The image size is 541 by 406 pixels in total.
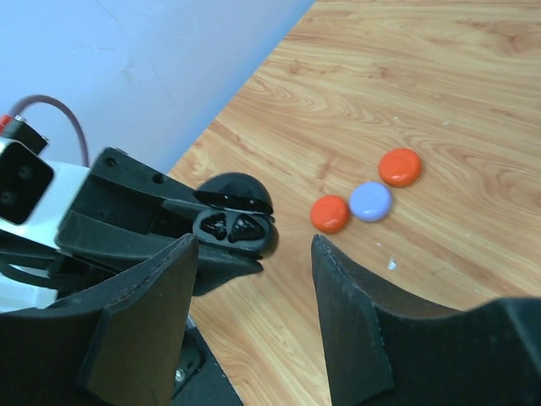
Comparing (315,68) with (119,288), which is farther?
(315,68)

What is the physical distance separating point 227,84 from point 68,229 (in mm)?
581

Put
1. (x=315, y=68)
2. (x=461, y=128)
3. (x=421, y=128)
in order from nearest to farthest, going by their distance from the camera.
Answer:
(x=461, y=128), (x=421, y=128), (x=315, y=68)

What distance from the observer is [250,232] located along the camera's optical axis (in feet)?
0.569

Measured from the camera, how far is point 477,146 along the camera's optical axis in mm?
369

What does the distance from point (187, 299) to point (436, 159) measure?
357 mm

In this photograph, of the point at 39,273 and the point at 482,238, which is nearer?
the point at 39,273

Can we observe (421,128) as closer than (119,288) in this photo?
No

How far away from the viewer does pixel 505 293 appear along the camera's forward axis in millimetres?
291

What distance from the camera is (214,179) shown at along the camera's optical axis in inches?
7.05

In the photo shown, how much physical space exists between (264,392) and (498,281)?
264 mm

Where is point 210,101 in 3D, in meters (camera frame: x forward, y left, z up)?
(0.700, 0.124, 0.212)

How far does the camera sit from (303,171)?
48.8 cm

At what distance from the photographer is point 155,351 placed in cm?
9.5

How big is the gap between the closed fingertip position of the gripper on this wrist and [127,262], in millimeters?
96

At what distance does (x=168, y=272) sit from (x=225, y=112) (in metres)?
0.616

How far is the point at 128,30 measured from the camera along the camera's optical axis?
559 mm

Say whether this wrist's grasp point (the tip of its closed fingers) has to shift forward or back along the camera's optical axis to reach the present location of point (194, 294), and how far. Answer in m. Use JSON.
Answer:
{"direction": "forward", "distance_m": 0.082}

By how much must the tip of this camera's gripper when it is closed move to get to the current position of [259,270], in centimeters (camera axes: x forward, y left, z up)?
(3.9, -0.2, -2.0)

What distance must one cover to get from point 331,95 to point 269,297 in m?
0.335

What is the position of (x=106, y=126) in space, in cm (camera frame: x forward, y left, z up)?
(60.8, 30.0, 13.8)

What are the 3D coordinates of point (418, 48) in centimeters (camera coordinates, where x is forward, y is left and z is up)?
(48.7, -22.4, 22.7)

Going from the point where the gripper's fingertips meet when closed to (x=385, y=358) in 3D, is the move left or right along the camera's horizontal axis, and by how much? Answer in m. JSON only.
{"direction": "right", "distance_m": 0.028}

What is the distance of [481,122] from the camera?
0.380 meters

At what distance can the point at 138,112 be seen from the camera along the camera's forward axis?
2.062 feet

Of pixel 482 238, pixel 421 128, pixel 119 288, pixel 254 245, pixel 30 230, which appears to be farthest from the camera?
pixel 421 128

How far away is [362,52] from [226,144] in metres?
0.286
